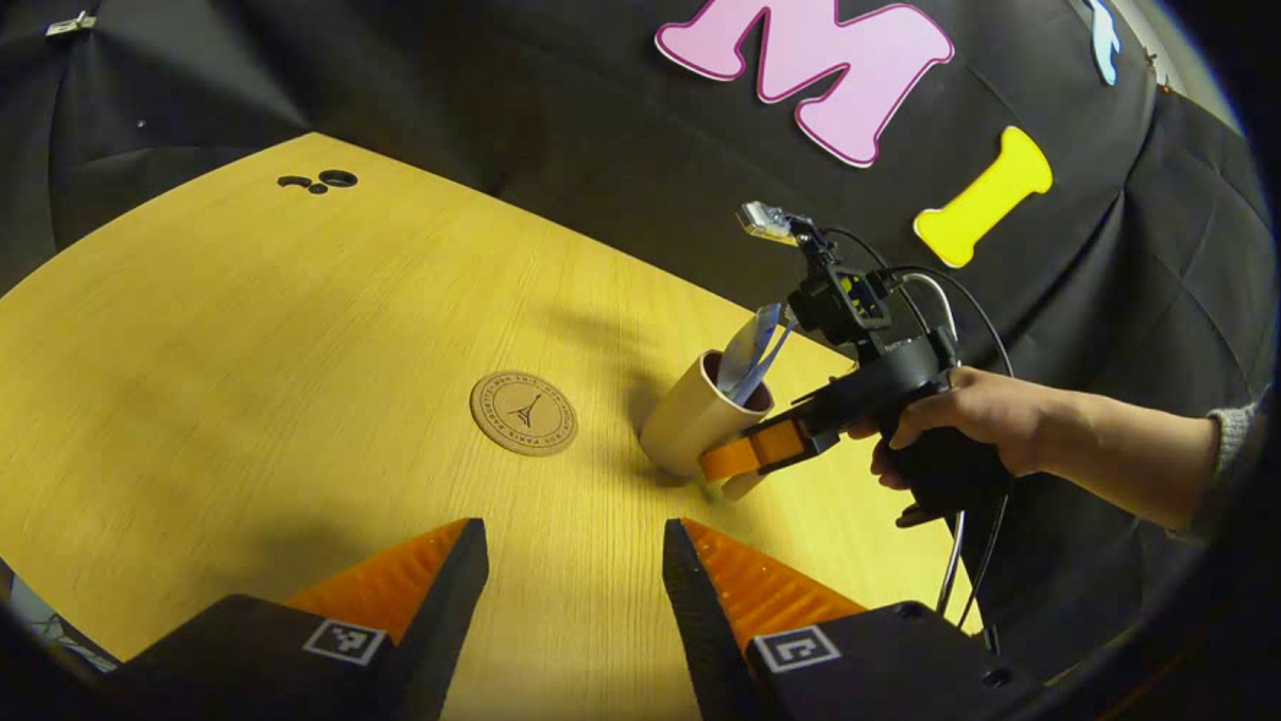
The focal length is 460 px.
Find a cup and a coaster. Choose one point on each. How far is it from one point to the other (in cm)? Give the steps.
Cup: pixel (695, 416), depth ≈ 34.5 cm
Coaster: pixel (523, 412), depth ≈ 36.0 cm
Gap across the image ≈ 13.5 cm
Depth gap = 36.0 - 34.5 = 1.5 cm
Total distance = √(gap across the image² + depth gap²) = √(13.5² + 1.5²) = 13.6 cm
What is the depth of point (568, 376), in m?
0.428
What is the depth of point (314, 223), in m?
0.429
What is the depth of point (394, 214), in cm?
51.7
